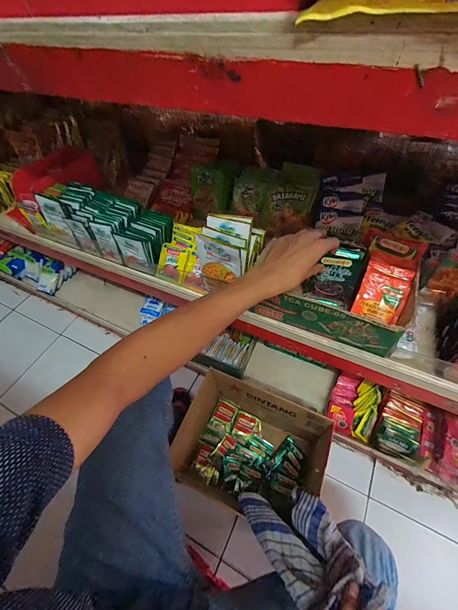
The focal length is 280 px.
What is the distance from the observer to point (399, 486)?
0.763m

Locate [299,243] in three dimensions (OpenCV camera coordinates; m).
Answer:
(0.106, -0.092, 0.418)

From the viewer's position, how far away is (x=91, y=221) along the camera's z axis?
1.931ft

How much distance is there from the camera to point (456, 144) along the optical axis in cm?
54.1

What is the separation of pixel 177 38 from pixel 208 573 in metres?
0.981

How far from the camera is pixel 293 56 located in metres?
0.211

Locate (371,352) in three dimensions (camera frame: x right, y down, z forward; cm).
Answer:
(23.7, 7.9, 46.2)

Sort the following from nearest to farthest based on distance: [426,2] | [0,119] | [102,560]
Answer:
[426,2] → [102,560] → [0,119]

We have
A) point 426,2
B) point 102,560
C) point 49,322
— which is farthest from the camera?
point 49,322

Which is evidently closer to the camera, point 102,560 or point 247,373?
point 102,560

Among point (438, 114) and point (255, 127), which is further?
point (255, 127)

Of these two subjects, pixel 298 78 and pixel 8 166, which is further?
pixel 8 166

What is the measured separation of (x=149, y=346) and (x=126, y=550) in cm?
29.7

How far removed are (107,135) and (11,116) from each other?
0.306m

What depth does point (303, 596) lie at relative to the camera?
400 millimetres

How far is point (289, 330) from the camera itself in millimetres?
507

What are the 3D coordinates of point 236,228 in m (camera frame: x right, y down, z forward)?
(0.012, -0.125, 0.454)

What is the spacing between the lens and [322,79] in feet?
0.694

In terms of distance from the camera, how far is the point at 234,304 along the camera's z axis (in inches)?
14.91

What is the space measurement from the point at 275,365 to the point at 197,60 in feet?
2.712

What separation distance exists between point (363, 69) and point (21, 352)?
1391 mm

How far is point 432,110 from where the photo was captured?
0.651 feet

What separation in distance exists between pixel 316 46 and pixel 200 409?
674 millimetres
